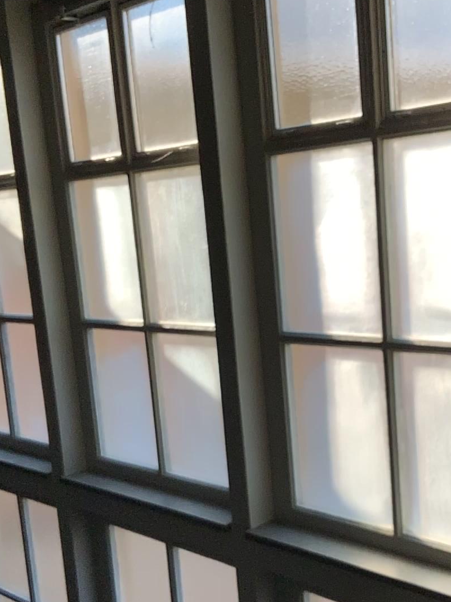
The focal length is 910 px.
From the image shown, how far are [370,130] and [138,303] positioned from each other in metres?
1.93

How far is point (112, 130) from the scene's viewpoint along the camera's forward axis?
4.87 metres

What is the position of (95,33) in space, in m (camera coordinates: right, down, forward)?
(-0.67, -1.39, 4.91)

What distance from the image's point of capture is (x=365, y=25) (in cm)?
354

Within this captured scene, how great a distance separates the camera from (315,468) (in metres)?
4.18

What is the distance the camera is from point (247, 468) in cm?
424

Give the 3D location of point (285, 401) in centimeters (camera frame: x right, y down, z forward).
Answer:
(28, 47, 425)

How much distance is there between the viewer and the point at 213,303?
4.27m

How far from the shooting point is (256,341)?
421cm

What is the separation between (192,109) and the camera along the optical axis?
4.23 m

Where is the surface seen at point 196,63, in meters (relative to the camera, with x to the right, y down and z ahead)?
(-0.12, -1.05, 4.16)

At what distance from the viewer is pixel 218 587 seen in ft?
15.2

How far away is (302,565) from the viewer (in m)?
3.98
